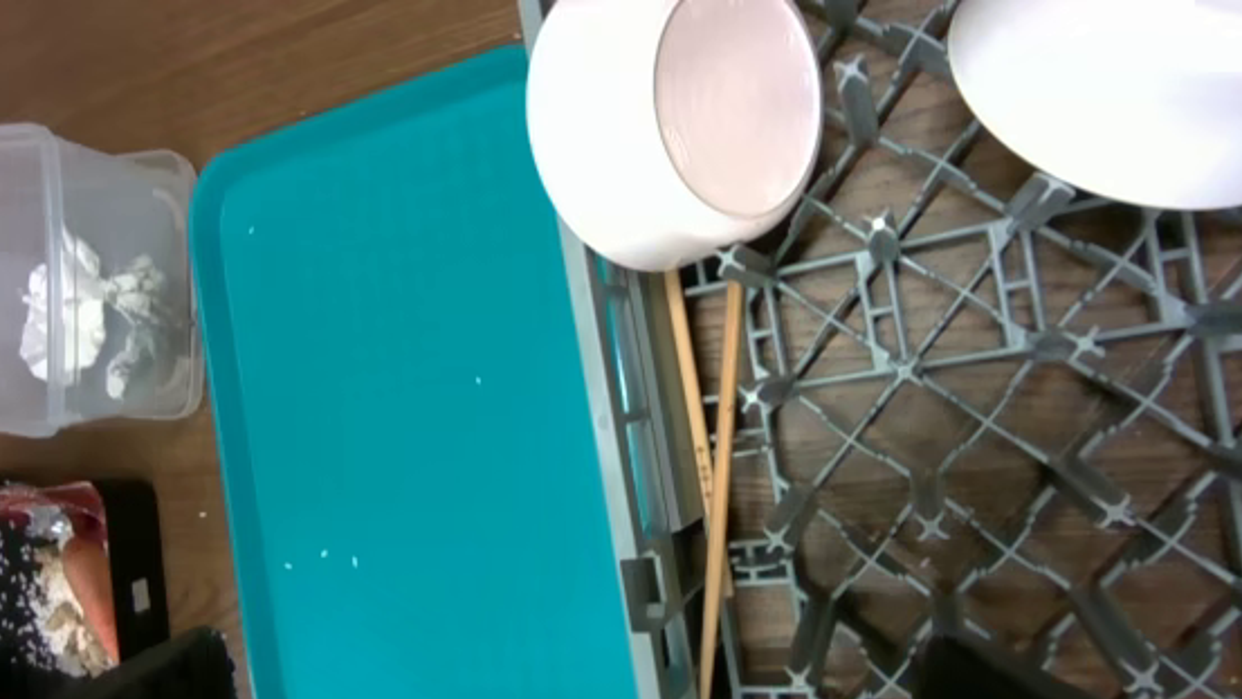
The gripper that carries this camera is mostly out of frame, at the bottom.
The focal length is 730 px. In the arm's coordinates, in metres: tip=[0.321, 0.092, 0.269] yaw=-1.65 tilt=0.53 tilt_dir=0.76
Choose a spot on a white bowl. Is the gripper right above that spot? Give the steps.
White bowl: at (677, 91)
Spot straight below the gripper: (808, 433)
Gap right in the image ≈ -0.033 m
Gap up in the image ≈ 0.124 m
Image right, in the arm's axes = (cos(yaw), sin(yaw)) = (cos(-1.65), sin(-1.65)) = (-0.079, -0.997)
Image up, in the arm's axes = (-sin(yaw), cos(yaw)) = (0.997, -0.079)
Move = gap right * image right + gap up * image up = -0.033 * (-0.079, -0.997) + 0.124 * (0.997, -0.079) = (0.126, 0.023) m
Target = tip + move = (0.321, 0.092) + (0.126, 0.023) = (0.447, 0.115) m
Length of the move = sqrt(0.126^2 + 0.023^2) = 0.128 m
Lined up (within 0.02 m)? 0.128 >= 0.02, so no
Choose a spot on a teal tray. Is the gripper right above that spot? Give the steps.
Teal tray: at (441, 670)
Spot straight below the gripper: (808, 433)
Gap right in the image ≈ -0.211 m
Gap up in the image ≈ -0.159 m
Image right, in the arm's axes = (cos(yaw), sin(yaw)) = (cos(-1.65), sin(-1.65)) = (-0.079, -0.997)
Image up, in the arm's axes = (-sin(yaw), cos(yaw)) = (0.997, -0.079)
Move = gap right * image right + gap up * image up = -0.211 * (-0.079, -0.997) + (-0.159) * (0.997, -0.079) = (-0.142, 0.223) m
Target = tip + move = (0.321, 0.092) + (-0.142, 0.223) = (0.179, 0.315) m
Length of the move = sqrt((-0.142)^2 + 0.223^2) = 0.264 m
Lined up (within 0.02 m)? 0.264 >= 0.02, so no
